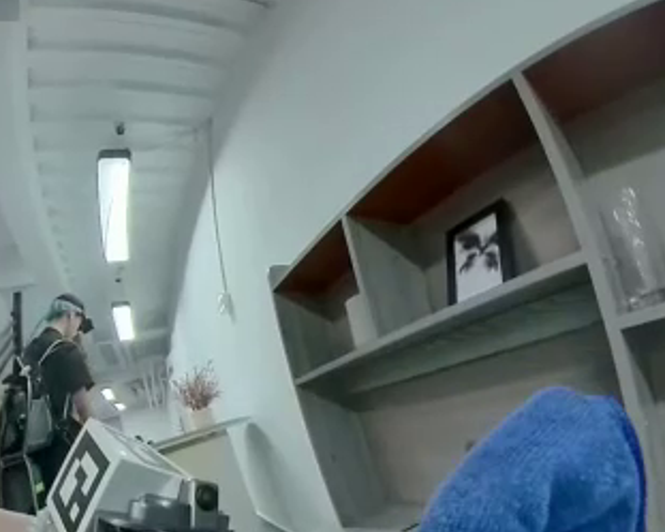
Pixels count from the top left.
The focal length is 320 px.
Operator: Does the camera see the surface at column 184, row 323 from a shorter distance than the surface at column 261, row 174?
Robot: no
Operator: depth of the surface at column 403, row 182
In cm, please.
Robot: 47.9 cm
Operator: Does this frame include the cloth?
Robot: yes
